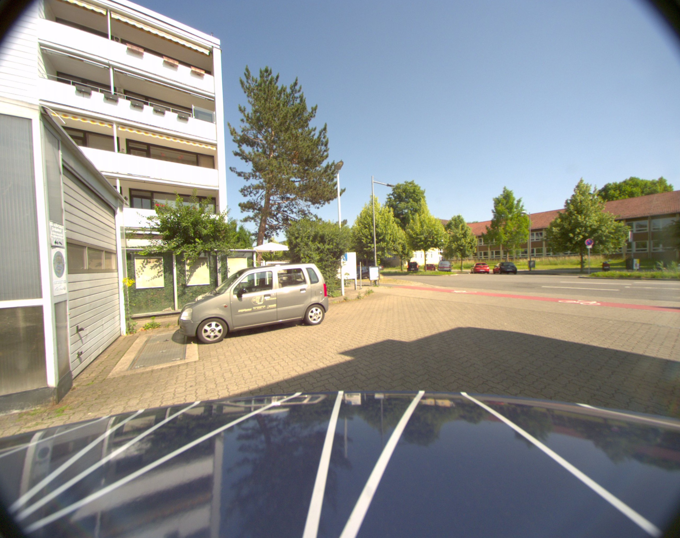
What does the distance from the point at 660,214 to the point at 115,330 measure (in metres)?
69.7

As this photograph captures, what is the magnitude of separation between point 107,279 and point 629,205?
264 ft

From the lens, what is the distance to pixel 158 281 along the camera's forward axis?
6800 mm

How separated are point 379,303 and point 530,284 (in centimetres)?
1378

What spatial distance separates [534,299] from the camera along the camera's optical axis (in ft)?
37.5

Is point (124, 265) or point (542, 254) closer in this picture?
point (124, 265)

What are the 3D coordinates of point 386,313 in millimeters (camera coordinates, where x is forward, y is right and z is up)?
(8432, 1583, -1452)

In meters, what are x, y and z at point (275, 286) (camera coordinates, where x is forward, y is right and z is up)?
(5.64, -1.57, -0.36)

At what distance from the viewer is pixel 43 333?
270 centimetres

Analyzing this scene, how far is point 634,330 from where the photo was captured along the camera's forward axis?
5.43 m

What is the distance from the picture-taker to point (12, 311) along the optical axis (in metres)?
2.55

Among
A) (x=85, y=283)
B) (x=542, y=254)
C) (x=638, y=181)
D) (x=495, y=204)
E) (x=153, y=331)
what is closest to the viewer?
(x=85, y=283)

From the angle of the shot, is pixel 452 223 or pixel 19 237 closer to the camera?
pixel 19 237

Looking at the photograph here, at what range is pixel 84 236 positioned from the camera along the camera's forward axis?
411 centimetres

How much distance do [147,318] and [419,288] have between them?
15.4 m

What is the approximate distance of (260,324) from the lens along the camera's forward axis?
5403mm

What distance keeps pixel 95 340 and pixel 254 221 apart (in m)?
10.8

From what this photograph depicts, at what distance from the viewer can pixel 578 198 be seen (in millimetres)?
22341

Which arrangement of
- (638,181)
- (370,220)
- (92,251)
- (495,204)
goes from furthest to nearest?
1. (638,181)
2. (495,204)
3. (370,220)
4. (92,251)

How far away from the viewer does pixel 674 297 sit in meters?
10.5

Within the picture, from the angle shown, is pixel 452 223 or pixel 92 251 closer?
pixel 92 251

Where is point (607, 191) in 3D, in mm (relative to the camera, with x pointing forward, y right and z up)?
(68395, 76176, 22881)

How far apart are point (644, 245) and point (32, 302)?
76.5 m
